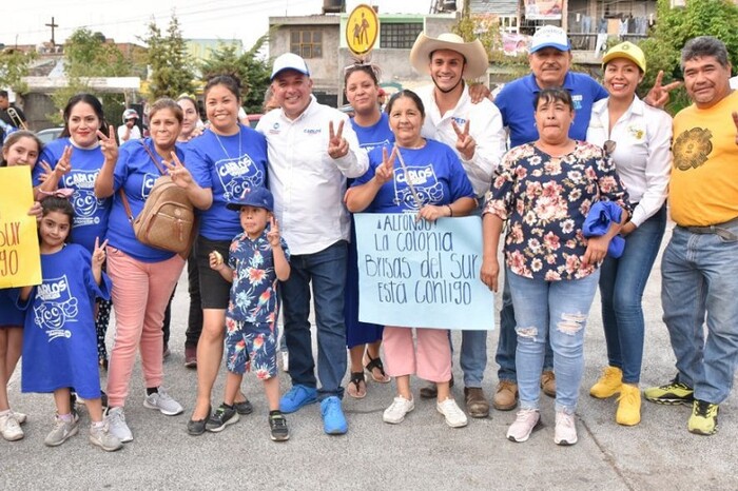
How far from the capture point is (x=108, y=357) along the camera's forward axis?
5.31m

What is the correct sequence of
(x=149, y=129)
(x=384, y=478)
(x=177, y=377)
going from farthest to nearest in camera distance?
(x=177, y=377) > (x=149, y=129) > (x=384, y=478)

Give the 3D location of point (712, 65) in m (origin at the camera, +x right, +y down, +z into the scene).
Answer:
(1.97, -1.03, 4.06)

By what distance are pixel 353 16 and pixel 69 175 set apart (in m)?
5.71

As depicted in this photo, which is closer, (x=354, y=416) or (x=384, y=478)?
(x=384, y=478)

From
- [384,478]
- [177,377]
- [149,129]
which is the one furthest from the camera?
[177,377]

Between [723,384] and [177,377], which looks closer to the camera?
[723,384]

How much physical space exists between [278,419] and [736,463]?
2483 mm

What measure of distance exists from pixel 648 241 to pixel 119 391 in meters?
3.27

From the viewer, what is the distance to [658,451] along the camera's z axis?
3.86 m

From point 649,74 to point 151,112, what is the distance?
26342 millimetres

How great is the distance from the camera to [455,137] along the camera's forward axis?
4.38 metres

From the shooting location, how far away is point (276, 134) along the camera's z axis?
4258 mm

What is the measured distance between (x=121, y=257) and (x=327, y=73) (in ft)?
116

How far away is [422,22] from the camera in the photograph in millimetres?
36219

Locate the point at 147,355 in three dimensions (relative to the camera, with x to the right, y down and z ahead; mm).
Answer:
(-1405, 697, 4480)

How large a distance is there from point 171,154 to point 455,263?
178 centimetres

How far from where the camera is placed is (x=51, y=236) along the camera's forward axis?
3934mm

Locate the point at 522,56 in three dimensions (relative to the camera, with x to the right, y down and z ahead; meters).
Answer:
(6.31, -7.79, 29.12)

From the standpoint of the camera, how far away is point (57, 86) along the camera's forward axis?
37188 millimetres

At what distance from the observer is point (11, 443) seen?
13.1 ft

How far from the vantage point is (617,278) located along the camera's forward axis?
4359mm
